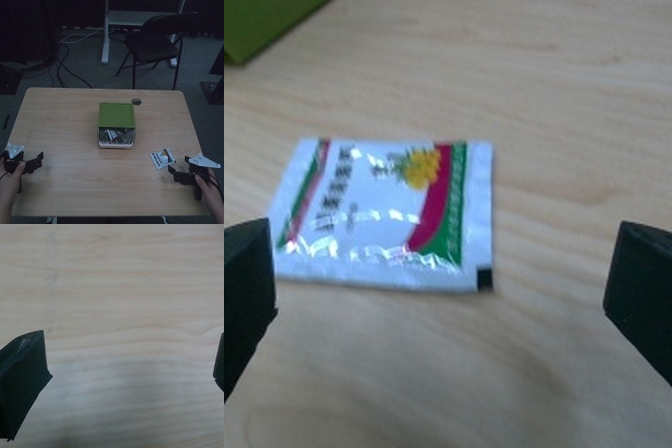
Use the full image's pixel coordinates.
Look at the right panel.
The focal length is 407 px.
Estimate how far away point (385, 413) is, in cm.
11.2
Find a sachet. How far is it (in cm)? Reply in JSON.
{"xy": [381, 213], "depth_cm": 14.6}
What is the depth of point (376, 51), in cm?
22.9
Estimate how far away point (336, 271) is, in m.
0.14
